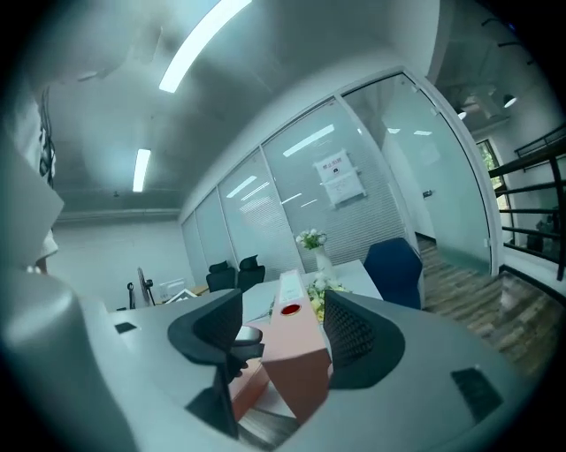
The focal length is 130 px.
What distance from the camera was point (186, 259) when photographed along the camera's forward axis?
3.292 meters

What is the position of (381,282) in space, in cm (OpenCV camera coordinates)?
(74.9, 42.9, 81.3)

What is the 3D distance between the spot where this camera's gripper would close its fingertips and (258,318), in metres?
0.633

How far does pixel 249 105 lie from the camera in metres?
1.652

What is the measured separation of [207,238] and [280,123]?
8.061 ft

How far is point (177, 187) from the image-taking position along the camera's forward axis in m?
2.976

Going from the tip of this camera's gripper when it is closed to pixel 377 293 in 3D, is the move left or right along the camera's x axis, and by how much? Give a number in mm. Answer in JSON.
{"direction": "right", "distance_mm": 399}

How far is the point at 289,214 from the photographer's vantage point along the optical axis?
151.2cm

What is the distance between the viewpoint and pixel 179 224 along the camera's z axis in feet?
11.404

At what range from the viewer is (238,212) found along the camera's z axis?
197.2 cm

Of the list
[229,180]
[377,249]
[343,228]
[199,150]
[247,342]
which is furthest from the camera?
[199,150]

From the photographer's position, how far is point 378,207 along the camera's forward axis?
1040 millimetres

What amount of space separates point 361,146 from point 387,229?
2.644 feet

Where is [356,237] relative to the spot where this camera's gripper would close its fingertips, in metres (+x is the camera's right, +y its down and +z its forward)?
(0.720, 0.063, 1.049)

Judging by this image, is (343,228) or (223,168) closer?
(343,228)

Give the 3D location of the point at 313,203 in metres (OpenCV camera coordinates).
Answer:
(0.338, -0.230, 1.356)

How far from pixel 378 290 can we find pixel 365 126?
147.5 centimetres

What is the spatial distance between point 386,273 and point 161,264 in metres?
4.417

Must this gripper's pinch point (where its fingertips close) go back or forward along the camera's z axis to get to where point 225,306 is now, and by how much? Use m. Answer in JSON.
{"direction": "back", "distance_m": 0.037}

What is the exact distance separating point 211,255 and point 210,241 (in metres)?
0.292

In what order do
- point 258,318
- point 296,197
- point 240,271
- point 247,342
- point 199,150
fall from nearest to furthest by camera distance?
point 247,342, point 258,318, point 296,197, point 240,271, point 199,150

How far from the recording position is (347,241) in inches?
47.37

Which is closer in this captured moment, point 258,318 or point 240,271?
point 258,318

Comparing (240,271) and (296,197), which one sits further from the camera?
(240,271)

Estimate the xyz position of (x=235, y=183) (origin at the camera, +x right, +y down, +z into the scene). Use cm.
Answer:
(-70.3, -66.0, 196.5)

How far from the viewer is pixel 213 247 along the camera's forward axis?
8.015ft

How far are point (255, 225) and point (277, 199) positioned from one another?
0.493 meters
